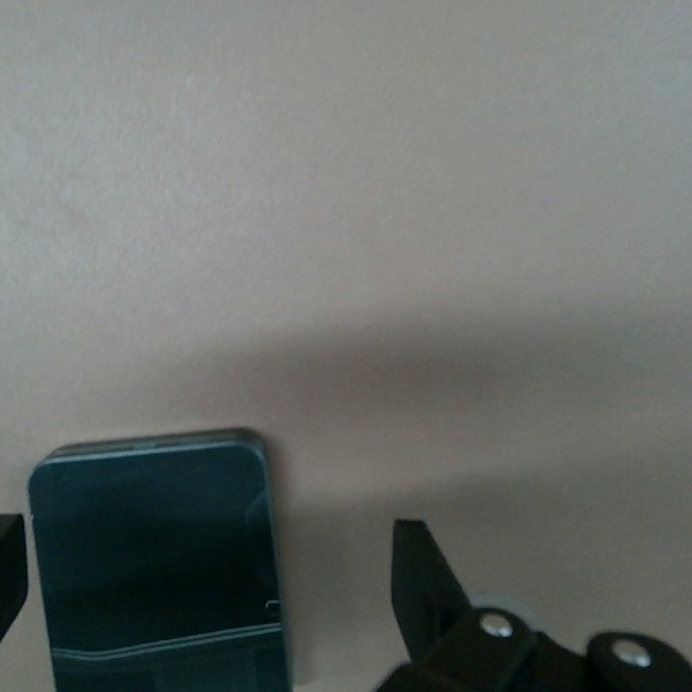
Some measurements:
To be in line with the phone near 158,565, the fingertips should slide 0.7in to the left.
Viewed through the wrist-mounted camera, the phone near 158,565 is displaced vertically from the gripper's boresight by 0.7in down.
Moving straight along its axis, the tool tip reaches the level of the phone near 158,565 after 0.7in.
